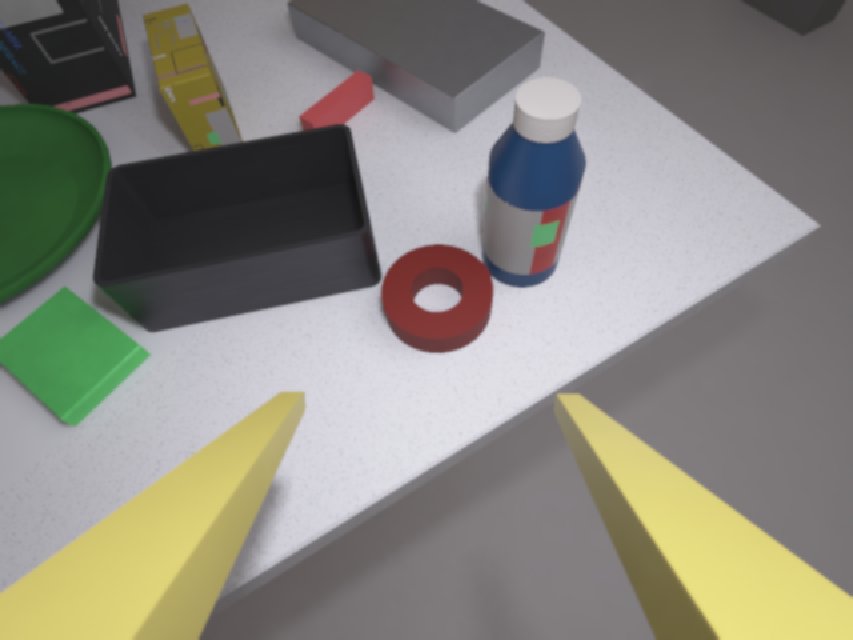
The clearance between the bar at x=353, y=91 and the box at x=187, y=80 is 4.8 cm.
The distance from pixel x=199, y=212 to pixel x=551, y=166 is 25.6 cm.
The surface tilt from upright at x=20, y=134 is 66°.
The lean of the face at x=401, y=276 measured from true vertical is 90°.
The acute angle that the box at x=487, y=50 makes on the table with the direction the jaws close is 43°.
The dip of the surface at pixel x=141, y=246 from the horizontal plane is 90°.
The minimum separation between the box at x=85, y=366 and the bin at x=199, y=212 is 0.9 cm.
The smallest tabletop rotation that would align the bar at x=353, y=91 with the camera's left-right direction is 52°.
